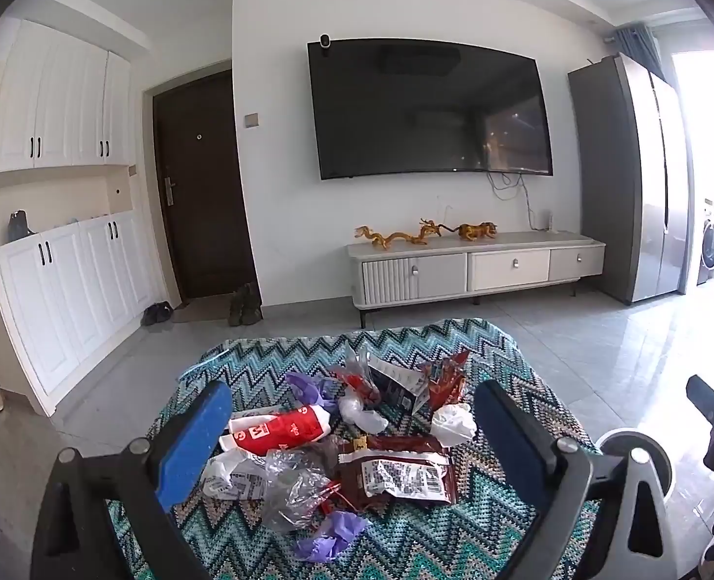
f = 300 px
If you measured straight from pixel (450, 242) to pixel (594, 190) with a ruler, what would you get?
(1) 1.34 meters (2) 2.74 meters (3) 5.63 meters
1
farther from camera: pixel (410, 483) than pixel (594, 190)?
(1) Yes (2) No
2
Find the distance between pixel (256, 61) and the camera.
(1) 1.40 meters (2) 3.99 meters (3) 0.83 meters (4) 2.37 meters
1
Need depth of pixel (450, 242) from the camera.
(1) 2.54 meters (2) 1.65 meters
2
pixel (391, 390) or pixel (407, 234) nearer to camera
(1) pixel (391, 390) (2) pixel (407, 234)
1
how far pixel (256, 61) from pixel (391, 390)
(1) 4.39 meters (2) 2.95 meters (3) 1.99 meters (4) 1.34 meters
3
